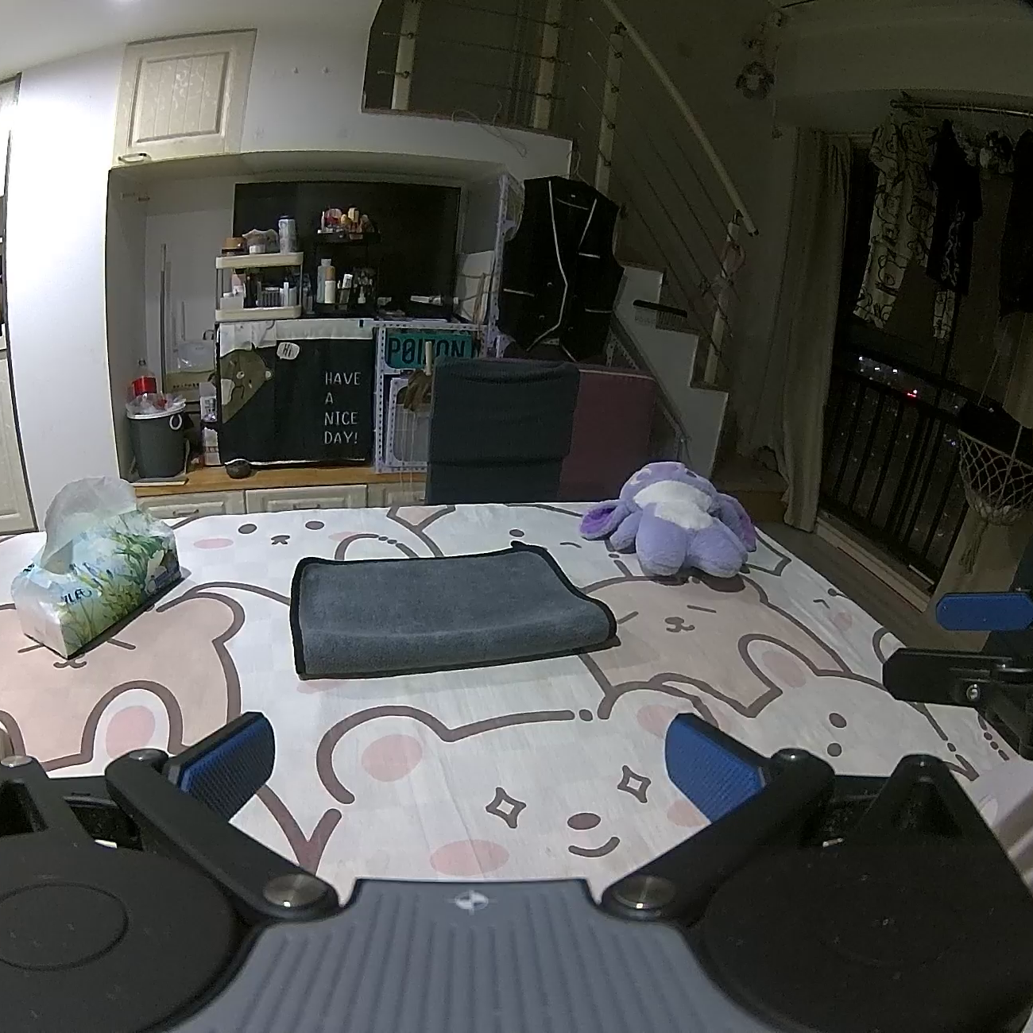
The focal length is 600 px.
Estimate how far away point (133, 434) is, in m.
2.06
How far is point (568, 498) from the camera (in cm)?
229.0
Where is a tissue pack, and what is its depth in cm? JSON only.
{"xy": [94, 569], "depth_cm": 49.3}
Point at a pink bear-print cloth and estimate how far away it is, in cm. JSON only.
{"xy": [518, 763], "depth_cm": 44.2}
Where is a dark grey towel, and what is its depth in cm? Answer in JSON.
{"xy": [442, 609], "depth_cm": 59.8}
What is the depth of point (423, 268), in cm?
236.0
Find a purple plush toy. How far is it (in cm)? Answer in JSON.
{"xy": [673, 524], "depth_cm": 70.9}
